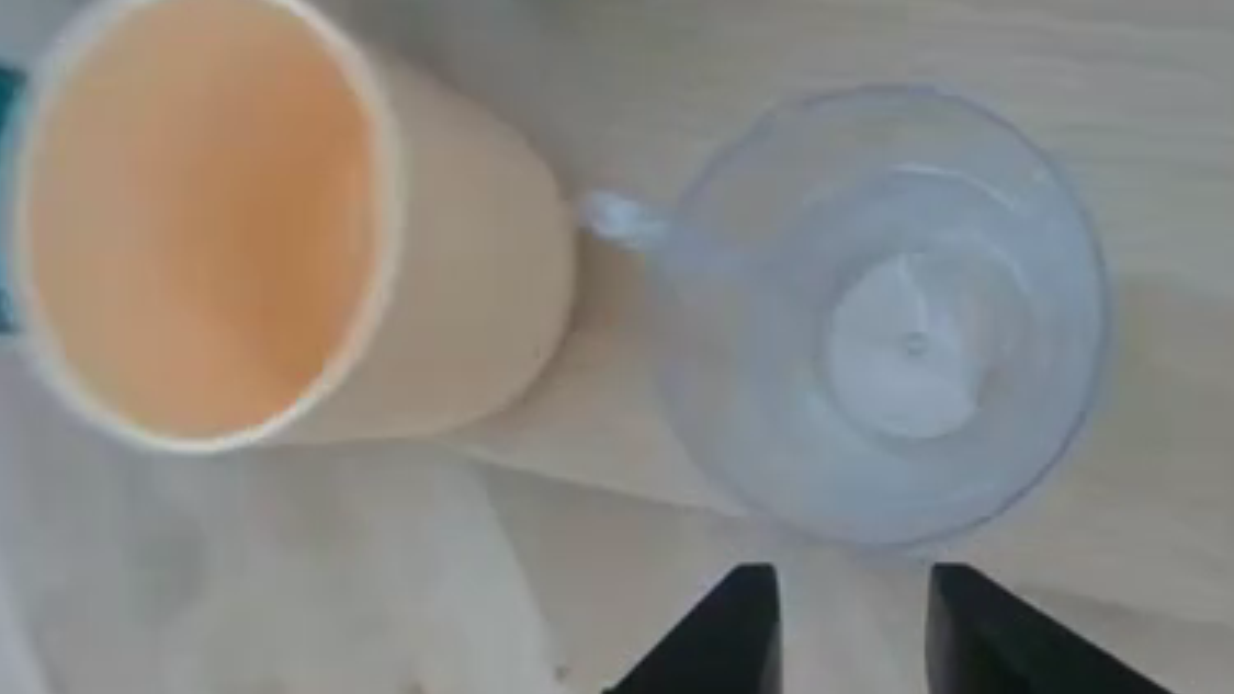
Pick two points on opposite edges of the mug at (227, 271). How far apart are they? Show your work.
Actual size ~ 8.3 cm
Edge pixels: (111, 433), (384, 54)
Size in pixels = sqrt((384 - 111)**2 + (433 - 54)**2) = 467 px
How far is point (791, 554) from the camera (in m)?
0.297
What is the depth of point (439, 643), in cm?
32.6
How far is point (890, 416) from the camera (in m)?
0.243
